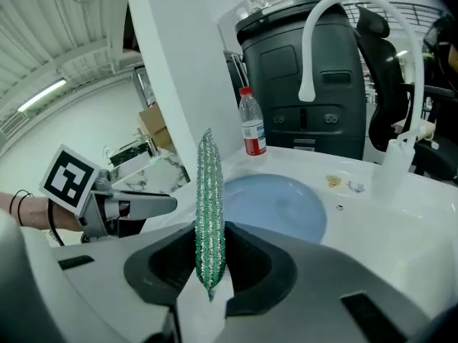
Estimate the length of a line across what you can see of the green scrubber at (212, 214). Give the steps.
True size: about 2.1 cm
Edge pixels: (196, 215), (223, 214)
Size in the image = sqrt((223 - 196)^2 + (215 - 214)^2) = 27 px
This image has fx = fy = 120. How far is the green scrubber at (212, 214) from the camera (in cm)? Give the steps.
Distance = focal length * true size / size in the image = 120 * 2.1 / 27 = 9.3 cm
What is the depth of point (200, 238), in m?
0.083
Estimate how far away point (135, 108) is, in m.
2.867
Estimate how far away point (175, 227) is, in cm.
9.2
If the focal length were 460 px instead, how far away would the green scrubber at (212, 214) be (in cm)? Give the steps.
Distance = focal length * true size / size in the image = 460 * 2.1 / 27 = 35.8 cm
